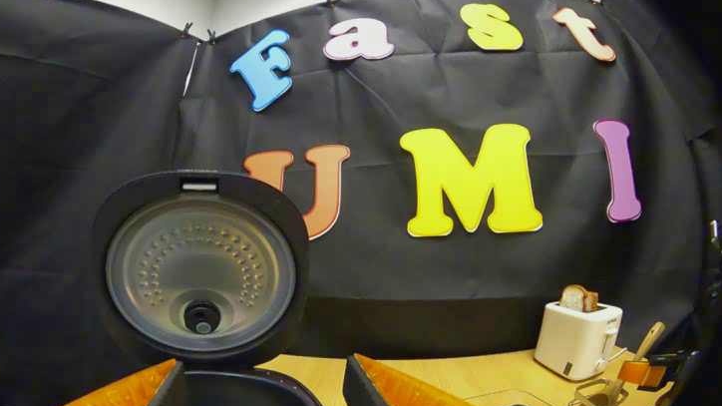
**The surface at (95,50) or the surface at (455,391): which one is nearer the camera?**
the surface at (455,391)

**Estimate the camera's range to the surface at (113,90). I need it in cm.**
roughly 71.1 cm

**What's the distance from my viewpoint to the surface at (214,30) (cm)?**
roughly 105.5 cm

